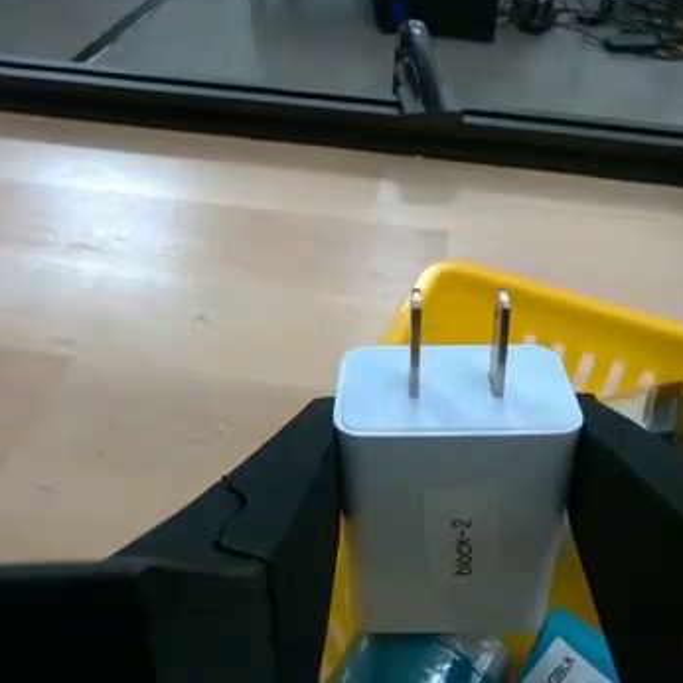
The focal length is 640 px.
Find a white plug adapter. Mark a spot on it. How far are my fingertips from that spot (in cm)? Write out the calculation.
Where the fingertips would meet: at (466, 431), depth: about 10.9 cm
White plug adapter: at (458, 417), depth: about 9.3 cm
Ahead = object depth - fingertip depth = 9.3 - 10.9 = -1.6 cm
Right of the fingertips: about -0.3 cm
Down from the fingertips: about -0.5 cm
Straight-line distance = sqrt(ahead^2 + right^2 + down^2) = sqrt((-1.6)^2 + (-0.3)^2 + (-0.5)^2) = 1.7 cm
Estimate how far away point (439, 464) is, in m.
0.09
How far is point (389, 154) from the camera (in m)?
0.29
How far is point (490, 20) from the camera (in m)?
2.46
